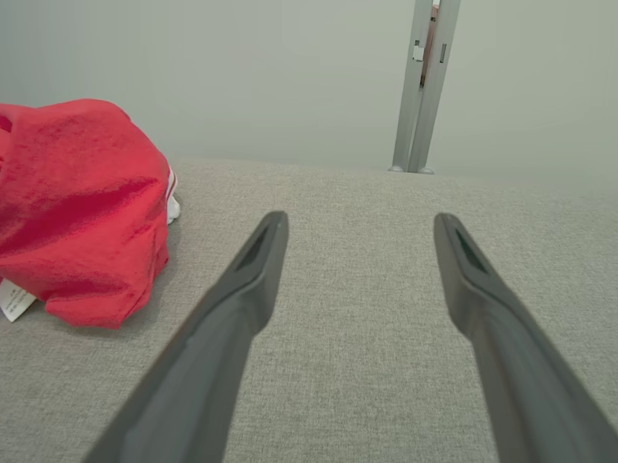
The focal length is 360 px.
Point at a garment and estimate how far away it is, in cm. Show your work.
Pixel: (56, 202)
Edge pixels: (14, 320), (48, 106)
Apparent size = √((48 − 14)² + (320 − 106)²) = 217 px
Real size ≈ 14.6 cm
Depth = focal length × real size ÷ apparent size = 360 × 14.6 ÷ 217 = 24.2 cm
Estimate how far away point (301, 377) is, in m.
0.216
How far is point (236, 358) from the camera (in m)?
0.071
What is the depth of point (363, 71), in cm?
70.9
